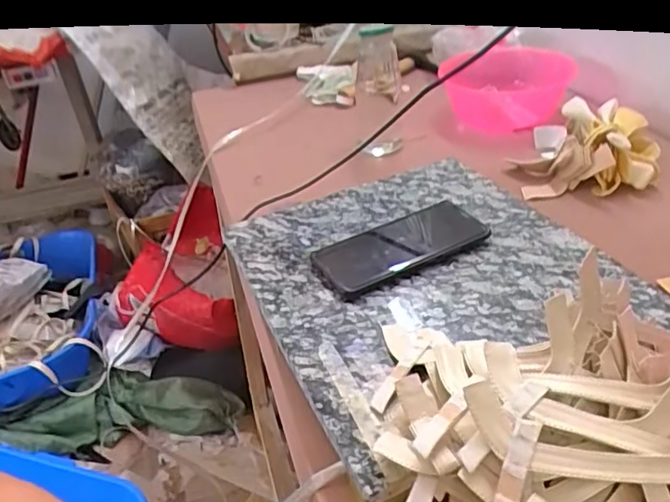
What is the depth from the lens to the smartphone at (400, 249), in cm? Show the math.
Edges: (323, 279), (475, 218)
True size parallel to the image plane ≈ 15.7 cm
Size in pixels = √((475 - 323)² + (279 - 218)²) = 164 px
Focal length ≈ 580 px
Depth = focal length × true size / size in pixels = 580 × 15.7 / 164 = 55.5 cm
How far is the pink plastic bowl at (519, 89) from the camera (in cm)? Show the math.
Edges: (445, 82), (571, 82)
True size parallel to the image plane ≈ 18.6 cm
Size in pixels = 571 - 445 = 126 px
Depth = focal length × true size / size in pixels = 580 × 18.6 / 126 = 85.6 cm
